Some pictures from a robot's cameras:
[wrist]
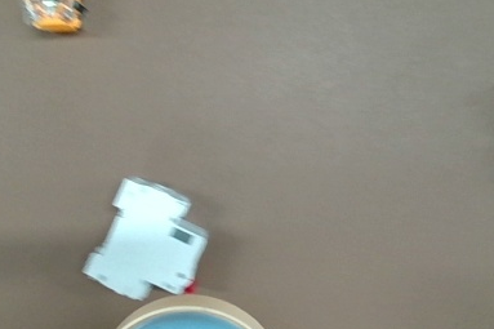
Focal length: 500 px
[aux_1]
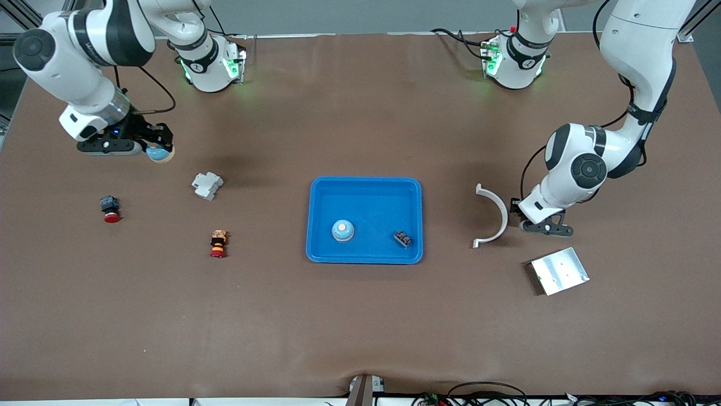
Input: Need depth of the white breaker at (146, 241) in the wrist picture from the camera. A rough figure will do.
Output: Maybe 34 cm.
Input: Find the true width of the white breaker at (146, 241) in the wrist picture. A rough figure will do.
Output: 6 cm
